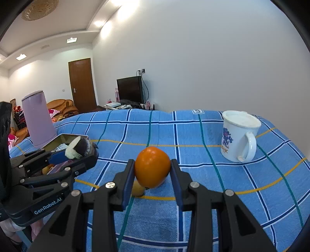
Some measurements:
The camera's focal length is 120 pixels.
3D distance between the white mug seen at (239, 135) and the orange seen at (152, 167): 0.20 m
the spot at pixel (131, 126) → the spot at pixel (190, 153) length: 0.20 m
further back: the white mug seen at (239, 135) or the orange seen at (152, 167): the white mug
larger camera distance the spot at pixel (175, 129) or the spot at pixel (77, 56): the spot at pixel (77, 56)
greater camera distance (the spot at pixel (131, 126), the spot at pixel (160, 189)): the spot at pixel (131, 126)
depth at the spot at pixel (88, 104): 4.02 m
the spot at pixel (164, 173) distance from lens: 0.10 m
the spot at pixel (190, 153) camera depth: 0.27 m
